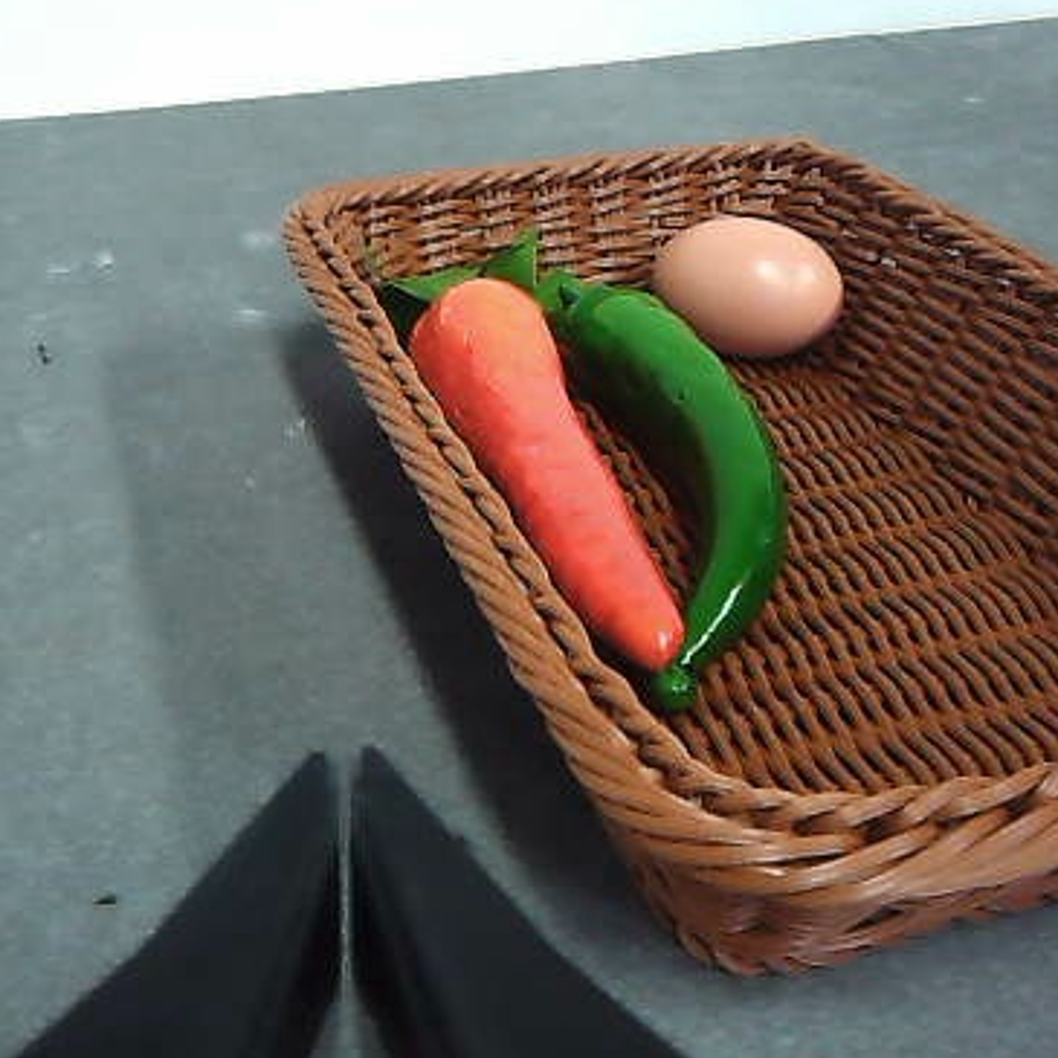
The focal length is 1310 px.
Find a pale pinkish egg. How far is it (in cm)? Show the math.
Position in the image: (746, 285)
Opposite edges: (696, 226), (812, 343)
Apparent size = sqrt((812 - 696)**2 + (343 - 226)**2) = 165 px
True size ~ 5.3 cm
Distance from the camera = focal length * true size / apparent size = 1310 * 5.3 / 165 = 42.1 cm
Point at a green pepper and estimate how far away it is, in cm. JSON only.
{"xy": [700, 436], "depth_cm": 34.1}
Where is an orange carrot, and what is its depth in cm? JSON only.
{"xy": [549, 459], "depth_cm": 32.1}
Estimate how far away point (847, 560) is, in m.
0.337
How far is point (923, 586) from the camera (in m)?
0.327
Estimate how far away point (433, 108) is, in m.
0.718
